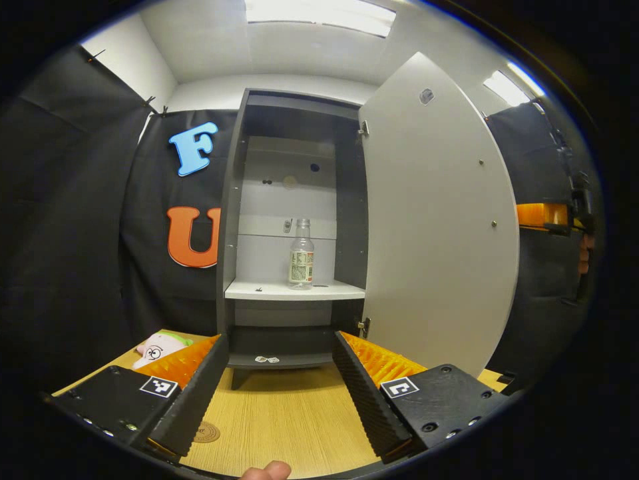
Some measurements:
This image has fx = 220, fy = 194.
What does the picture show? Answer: A two-jawed gripper faces a grey cabinet holding a clear bottle, with large blue and red letters on a black backdrop to the left.
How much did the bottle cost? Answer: I can't tell the bottle's price from the photo.
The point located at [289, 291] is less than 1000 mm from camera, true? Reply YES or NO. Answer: YES
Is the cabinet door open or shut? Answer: Open
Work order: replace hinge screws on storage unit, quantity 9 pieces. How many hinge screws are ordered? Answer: The work order lists 9 pieces.
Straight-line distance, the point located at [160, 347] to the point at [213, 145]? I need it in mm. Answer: 989 mm
